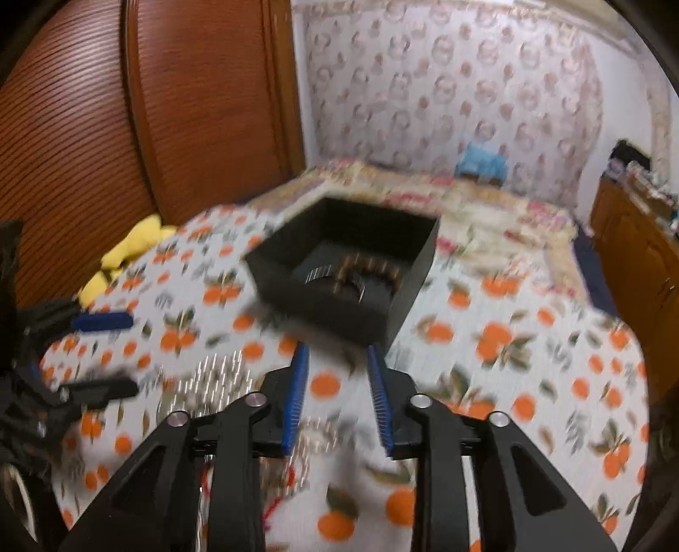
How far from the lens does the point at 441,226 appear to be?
87.0 cm

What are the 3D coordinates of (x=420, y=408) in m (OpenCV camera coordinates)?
(0.026, 0.038, 0.073)

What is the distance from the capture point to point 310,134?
79.91 inches

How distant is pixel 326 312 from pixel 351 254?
0.374 feet

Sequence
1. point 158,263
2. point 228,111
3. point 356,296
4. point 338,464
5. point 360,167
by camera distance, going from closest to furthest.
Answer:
point 338,464
point 356,296
point 158,263
point 228,111
point 360,167

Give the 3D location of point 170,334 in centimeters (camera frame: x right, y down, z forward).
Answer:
(-16.8, 4.8, 21.9)

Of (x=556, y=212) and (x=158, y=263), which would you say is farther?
(x=556, y=212)

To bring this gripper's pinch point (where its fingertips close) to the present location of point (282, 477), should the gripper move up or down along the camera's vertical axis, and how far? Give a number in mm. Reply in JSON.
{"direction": "down", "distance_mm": 81}

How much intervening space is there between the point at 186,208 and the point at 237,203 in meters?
0.239

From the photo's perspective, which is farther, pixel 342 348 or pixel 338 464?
pixel 342 348

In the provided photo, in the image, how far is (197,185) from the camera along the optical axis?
0.857 meters

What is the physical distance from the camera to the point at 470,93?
4.196 feet

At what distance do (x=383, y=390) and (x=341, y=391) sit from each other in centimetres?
9.6

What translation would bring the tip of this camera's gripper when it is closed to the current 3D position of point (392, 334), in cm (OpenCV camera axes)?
(3.8, -0.2, 5.5)

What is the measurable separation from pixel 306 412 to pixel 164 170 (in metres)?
0.939

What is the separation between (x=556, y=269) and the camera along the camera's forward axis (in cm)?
65.3

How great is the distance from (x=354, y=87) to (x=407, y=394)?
2214mm

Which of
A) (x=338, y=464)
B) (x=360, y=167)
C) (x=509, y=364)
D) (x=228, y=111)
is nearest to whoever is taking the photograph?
(x=338, y=464)

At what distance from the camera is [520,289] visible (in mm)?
220

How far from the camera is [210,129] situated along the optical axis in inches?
31.79

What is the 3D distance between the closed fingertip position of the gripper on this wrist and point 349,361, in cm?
6.4

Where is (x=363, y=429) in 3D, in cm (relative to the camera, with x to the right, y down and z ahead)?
(1.6, 9.2, 15.0)

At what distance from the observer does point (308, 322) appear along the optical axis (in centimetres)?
21.5

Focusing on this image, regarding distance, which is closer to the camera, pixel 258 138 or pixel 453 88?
pixel 258 138

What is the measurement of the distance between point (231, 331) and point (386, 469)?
16.9cm

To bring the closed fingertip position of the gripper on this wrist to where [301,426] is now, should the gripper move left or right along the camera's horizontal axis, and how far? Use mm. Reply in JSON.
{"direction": "left", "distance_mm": 25}

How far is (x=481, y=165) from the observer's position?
1.512 metres
